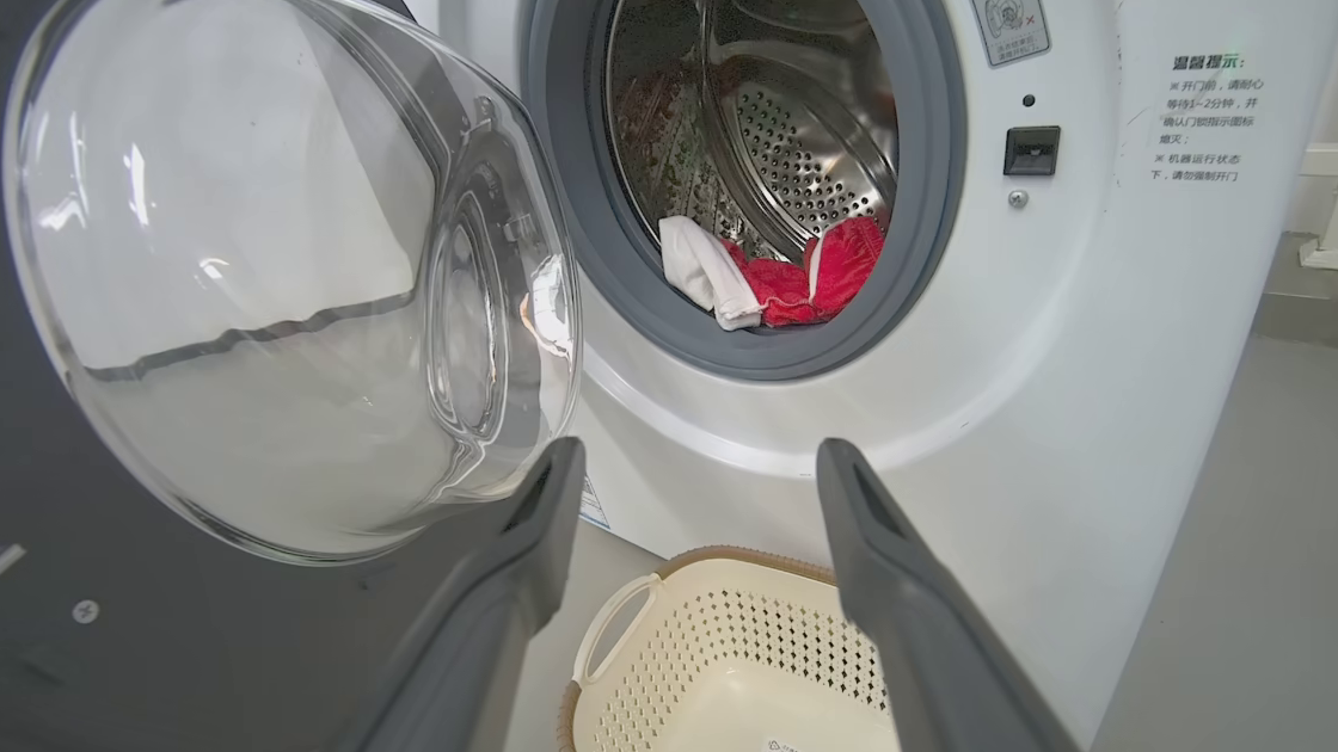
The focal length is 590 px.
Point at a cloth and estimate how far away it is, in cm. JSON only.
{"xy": [700, 269], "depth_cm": 52.5}
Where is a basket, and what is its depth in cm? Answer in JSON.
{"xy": [732, 702], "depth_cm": 53.6}
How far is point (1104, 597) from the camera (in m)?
0.350
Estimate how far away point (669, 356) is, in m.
0.520
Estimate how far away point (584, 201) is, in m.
0.505
